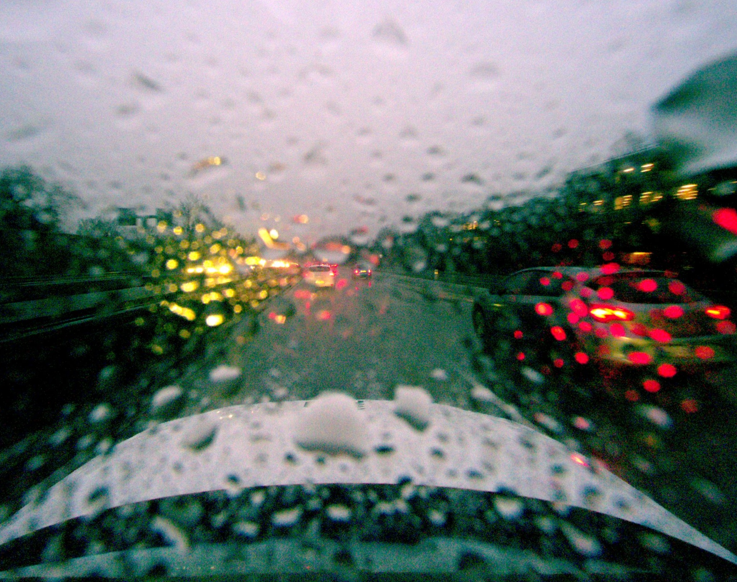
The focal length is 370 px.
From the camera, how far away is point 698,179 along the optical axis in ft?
90.4

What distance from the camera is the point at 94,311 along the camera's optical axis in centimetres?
578

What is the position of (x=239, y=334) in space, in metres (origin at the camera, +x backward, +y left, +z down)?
(-7.85, 2.86, 0.94)

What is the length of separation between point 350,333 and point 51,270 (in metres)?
29.2

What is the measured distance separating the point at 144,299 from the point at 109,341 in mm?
1574

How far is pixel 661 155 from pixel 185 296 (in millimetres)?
36194

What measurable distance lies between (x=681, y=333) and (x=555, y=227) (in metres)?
46.6

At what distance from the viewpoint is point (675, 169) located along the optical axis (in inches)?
1335

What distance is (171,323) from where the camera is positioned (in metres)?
8.36

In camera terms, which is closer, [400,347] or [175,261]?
[400,347]

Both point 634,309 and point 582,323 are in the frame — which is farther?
point 582,323

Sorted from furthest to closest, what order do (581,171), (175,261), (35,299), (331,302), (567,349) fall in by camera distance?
(175,261) > (581,171) > (331,302) > (567,349) > (35,299)

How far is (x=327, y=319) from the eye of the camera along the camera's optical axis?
64.2 feet

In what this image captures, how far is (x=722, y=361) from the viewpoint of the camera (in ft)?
12.9

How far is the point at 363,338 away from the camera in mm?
7406

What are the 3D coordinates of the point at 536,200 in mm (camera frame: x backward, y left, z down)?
(-45644, -19797, -10862)

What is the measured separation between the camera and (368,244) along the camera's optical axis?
6341cm

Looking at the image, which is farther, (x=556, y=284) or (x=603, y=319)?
(x=556, y=284)

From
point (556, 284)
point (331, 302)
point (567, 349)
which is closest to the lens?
point (567, 349)

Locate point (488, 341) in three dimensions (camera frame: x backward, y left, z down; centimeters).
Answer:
(-715, -216, 90)

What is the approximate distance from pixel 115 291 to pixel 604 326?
6996 millimetres

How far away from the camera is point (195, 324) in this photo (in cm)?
867

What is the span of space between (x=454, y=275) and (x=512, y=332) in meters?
32.4
